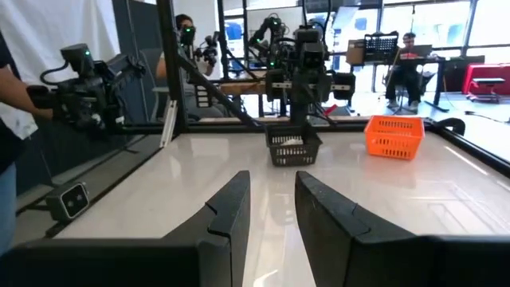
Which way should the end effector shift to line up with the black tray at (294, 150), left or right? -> Right for the black tray at (294, 150).
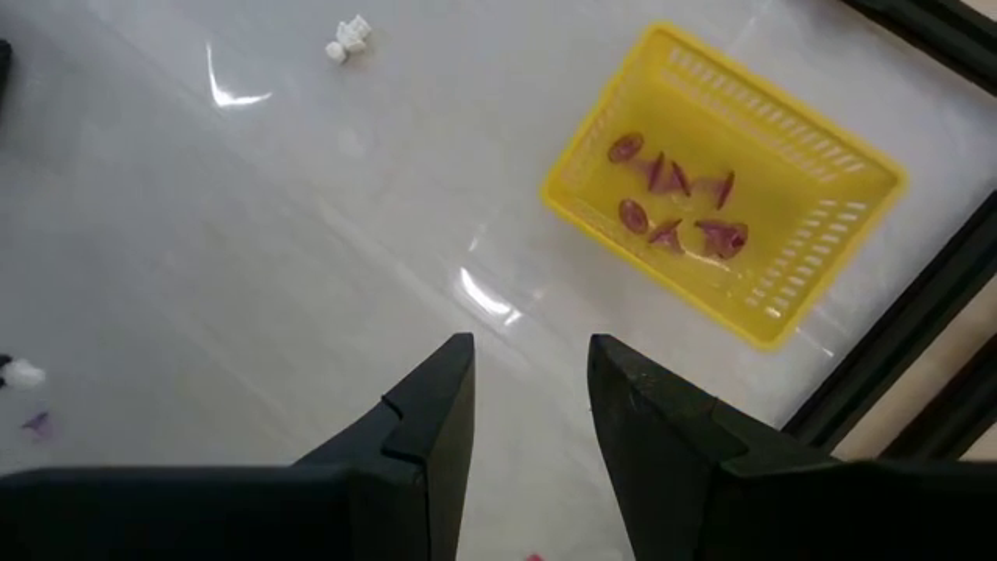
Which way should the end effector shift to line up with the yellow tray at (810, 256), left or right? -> Right for the yellow tray at (810, 256).
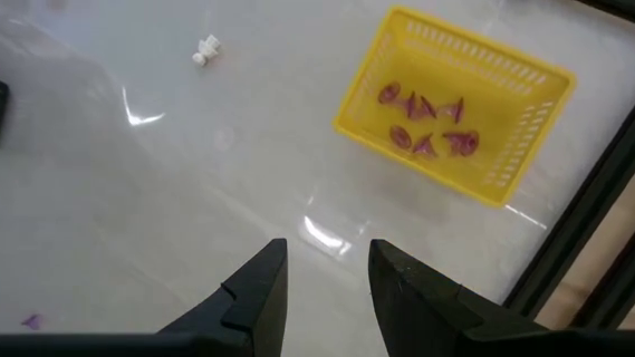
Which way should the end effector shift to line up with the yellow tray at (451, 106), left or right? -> Right for the yellow tray at (451, 106).
